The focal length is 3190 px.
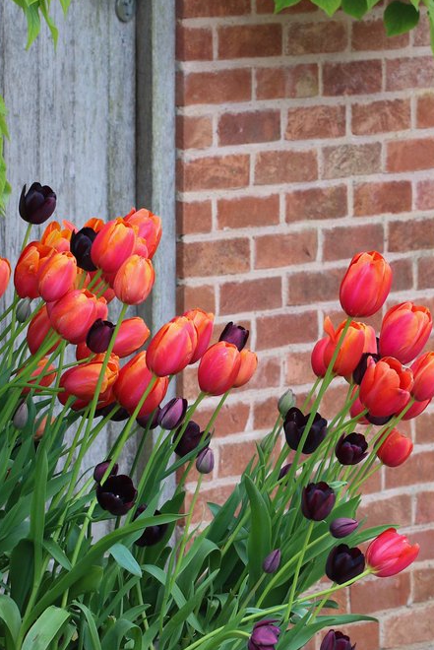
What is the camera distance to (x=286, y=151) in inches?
328

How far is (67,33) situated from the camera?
785 centimetres

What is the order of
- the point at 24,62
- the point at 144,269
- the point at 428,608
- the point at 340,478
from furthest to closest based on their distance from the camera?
the point at 428,608
the point at 24,62
the point at 340,478
the point at 144,269

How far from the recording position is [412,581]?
29.7ft

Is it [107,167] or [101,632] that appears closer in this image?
[101,632]

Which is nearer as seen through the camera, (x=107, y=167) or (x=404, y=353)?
(x=404, y=353)

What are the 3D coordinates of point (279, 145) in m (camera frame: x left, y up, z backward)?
(-0.16, 0.47, -8.30)

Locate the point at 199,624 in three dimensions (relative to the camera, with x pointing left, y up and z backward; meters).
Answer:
(0.03, -0.54, -5.76)

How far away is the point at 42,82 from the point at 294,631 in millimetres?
2644

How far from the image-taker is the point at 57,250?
216 inches

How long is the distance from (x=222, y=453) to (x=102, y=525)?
53 cm

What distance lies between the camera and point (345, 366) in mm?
5473

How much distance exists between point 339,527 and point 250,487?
30cm

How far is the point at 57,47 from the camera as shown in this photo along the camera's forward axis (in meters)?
7.87

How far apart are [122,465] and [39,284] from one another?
2925 mm

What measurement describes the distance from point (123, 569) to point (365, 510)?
3.03 m

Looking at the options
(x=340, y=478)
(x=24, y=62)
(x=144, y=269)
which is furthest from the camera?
(x=24, y=62)

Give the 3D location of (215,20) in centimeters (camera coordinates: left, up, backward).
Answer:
(1, 76, -802)

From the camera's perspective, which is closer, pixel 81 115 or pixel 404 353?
pixel 404 353

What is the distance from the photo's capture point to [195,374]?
8147 mm

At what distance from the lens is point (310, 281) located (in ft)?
27.8

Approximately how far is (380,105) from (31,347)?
10.6 feet

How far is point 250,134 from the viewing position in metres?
8.19
